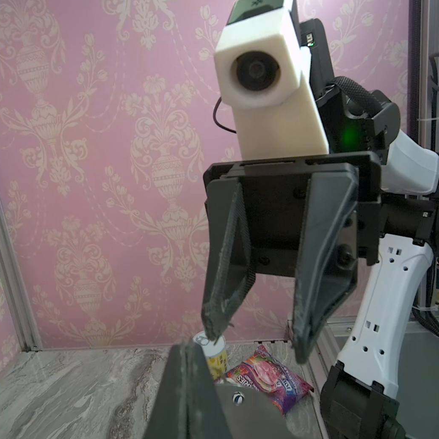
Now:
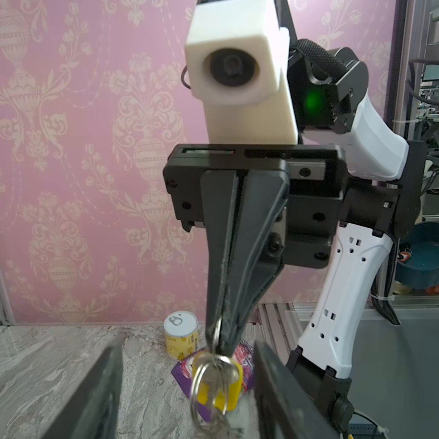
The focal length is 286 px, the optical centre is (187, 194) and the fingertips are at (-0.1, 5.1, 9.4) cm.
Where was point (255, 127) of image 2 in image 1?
[284, 135]
